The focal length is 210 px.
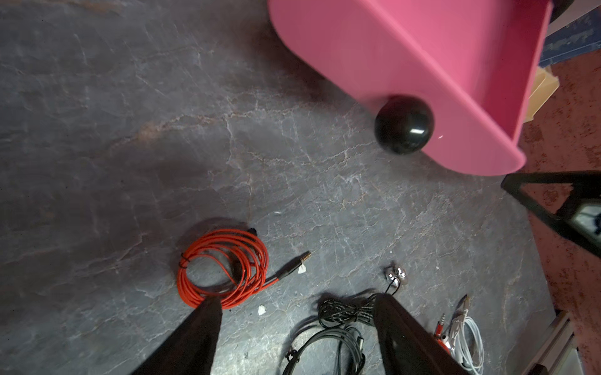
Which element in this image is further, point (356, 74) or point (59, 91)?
point (59, 91)

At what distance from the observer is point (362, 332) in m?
0.221

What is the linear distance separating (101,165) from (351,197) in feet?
0.738

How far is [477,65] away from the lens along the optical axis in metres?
0.169

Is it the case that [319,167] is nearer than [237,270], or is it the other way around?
[237,270]

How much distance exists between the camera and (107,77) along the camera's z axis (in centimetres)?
15.8

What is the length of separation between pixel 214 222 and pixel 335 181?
5.26 inches

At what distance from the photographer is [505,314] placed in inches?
14.26

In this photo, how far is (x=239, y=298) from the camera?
162 mm

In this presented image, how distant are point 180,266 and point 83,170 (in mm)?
89

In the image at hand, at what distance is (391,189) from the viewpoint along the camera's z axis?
28.3cm

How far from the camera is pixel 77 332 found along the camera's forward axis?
12.8 cm

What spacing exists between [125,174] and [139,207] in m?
0.025

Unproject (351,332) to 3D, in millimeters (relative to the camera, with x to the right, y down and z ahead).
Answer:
(53, 138, 212)

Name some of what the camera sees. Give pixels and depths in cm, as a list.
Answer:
- red coil (224,269): 17.0 cm

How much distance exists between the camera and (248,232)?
0.177 metres

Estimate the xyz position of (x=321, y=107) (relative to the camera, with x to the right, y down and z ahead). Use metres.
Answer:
(0.028, -0.088, 0.252)

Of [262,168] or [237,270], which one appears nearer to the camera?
[237,270]
